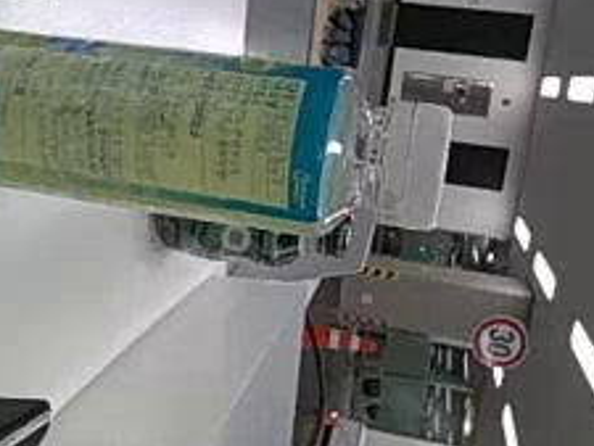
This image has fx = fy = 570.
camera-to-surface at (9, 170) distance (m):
0.19
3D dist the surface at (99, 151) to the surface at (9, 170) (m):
0.03
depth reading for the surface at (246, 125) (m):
0.18
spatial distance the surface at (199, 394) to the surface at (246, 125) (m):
0.23
